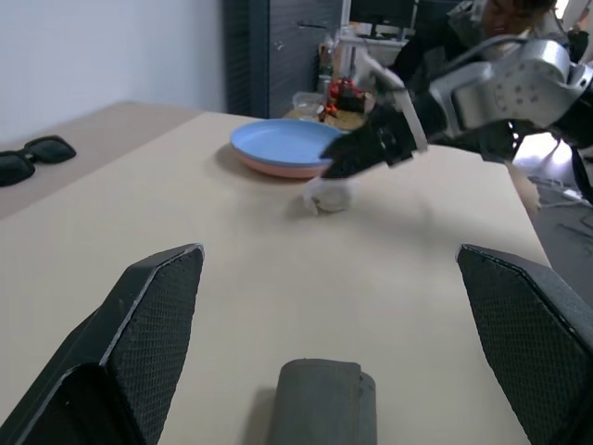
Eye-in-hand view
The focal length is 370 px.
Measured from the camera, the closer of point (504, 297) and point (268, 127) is point (504, 297).
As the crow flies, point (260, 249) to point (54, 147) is 40 cm.
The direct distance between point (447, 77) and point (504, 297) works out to 35 cm.
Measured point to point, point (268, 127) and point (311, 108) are 68 cm apart.
